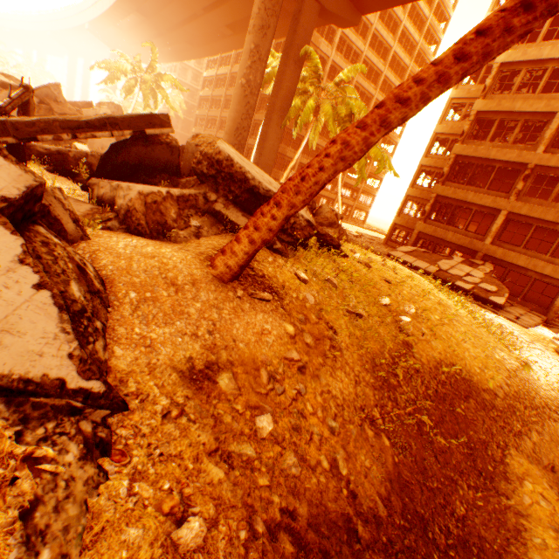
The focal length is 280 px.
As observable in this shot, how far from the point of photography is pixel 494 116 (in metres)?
19.3

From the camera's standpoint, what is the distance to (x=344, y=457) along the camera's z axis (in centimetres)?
381

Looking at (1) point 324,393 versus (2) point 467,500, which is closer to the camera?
(1) point 324,393

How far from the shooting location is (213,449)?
2.64 m

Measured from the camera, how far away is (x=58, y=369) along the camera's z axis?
6.75ft

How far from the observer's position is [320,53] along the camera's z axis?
32812 millimetres

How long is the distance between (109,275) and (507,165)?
24.3m

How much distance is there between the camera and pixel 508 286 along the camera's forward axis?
98.6ft

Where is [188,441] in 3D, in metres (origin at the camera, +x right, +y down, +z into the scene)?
(-0.83, 1.47, 2.54)

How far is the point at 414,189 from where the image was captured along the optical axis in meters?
28.1

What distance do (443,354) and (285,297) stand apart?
5370 mm

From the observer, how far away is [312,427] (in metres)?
3.71

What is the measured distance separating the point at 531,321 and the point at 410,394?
14434mm

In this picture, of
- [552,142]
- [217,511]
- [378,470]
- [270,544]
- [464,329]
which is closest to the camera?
[217,511]

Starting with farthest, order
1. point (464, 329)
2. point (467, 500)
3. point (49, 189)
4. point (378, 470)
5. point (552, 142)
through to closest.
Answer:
point (552, 142), point (464, 329), point (467, 500), point (378, 470), point (49, 189)

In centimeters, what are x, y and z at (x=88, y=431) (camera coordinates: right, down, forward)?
(-137, 110, 201)

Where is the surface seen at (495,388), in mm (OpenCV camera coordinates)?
(5985, 3011, 7738)

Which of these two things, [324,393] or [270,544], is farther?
[324,393]

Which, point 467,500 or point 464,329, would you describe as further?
point 464,329

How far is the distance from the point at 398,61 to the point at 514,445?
164 ft

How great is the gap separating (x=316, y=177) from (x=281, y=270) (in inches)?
92.2

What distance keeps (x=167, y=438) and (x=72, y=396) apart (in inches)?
33.2

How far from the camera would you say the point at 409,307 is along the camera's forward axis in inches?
330
